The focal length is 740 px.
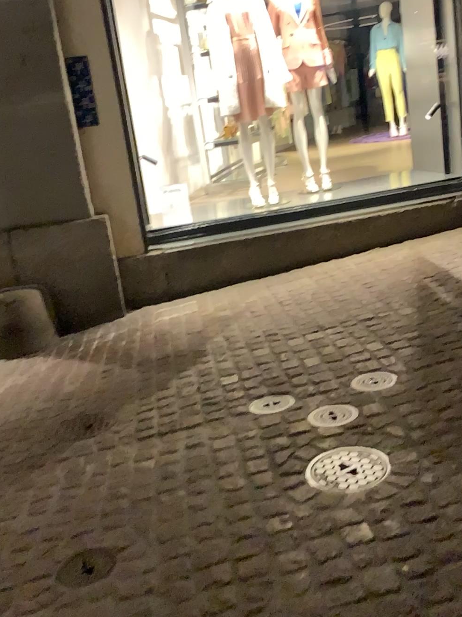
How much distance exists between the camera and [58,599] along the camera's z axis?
7.35 ft

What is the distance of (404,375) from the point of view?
3.31 m

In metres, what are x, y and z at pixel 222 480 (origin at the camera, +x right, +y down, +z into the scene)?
(-0.03, 0.63, 2.73)

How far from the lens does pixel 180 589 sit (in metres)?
2.17

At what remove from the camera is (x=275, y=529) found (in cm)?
235

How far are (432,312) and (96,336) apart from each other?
2100 millimetres

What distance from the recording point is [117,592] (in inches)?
87.1

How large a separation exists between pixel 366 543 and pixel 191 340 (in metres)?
2.27

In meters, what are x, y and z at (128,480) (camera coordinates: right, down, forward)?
(-0.40, 0.66, 2.90)

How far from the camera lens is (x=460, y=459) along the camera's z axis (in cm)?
253

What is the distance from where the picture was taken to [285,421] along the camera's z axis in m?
3.11

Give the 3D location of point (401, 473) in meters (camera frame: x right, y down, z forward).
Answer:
(0.58, 0.56, 2.53)

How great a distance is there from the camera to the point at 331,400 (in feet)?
10.6

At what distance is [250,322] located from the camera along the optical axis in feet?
14.4
